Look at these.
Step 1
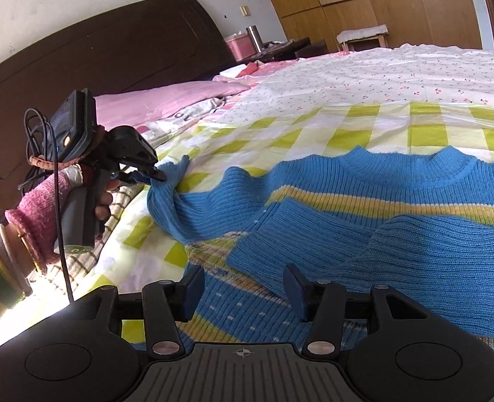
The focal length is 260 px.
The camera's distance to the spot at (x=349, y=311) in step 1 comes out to 82 mm.
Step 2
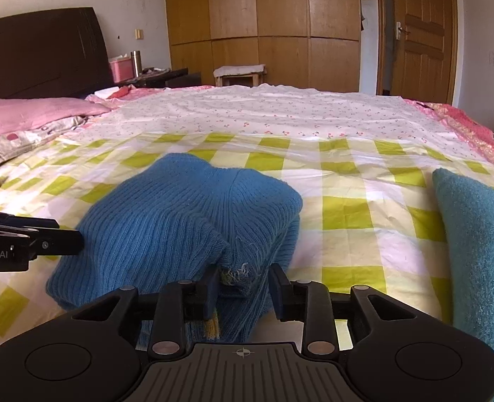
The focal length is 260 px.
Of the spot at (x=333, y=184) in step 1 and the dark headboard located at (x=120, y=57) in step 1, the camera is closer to the spot at (x=333, y=184) in step 1.
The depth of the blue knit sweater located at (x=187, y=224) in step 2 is 161 mm.
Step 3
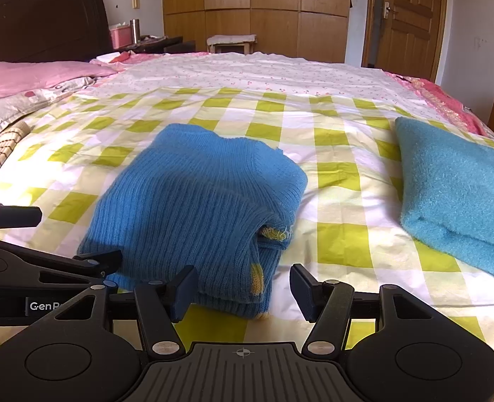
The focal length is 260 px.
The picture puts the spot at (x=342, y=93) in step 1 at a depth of 534 mm.
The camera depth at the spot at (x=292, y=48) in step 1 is 1371 mm.
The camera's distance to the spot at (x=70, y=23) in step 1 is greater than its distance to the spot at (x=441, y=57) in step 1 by 240 mm.
